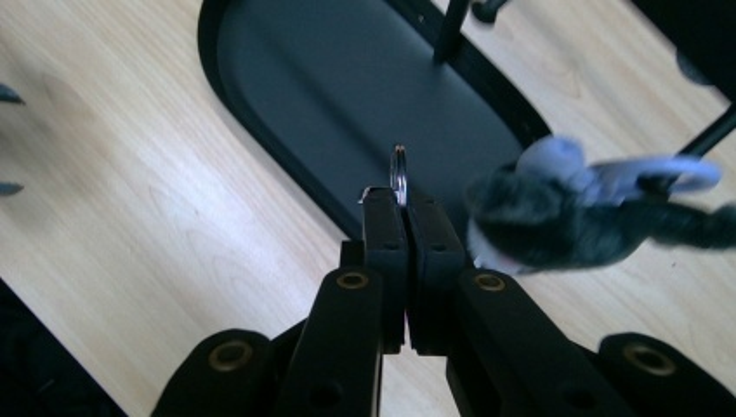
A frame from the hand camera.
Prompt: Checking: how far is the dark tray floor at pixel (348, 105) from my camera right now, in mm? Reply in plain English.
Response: The dark tray floor at pixel (348, 105) has a depth from the camera of 287 millimetres.

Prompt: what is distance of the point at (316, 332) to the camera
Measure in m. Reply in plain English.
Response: In camera coordinates, the point at (316, 332) has a depth of 0.059 metres.

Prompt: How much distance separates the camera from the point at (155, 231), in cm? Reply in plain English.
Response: The z-distance from the camera to the point at (155, 231) is 29.5 centimetres.

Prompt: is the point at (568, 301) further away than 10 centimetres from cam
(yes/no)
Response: Yes

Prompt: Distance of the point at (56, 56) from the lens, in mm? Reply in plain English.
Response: Measured from the camera, the point at (56, 56) is 298 millimetres away.

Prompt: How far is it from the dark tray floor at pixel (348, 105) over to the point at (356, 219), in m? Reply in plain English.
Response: The dark tray floor at pixel (348, 105) and the point at (356, 219) sit about 0.087 metres from each other.

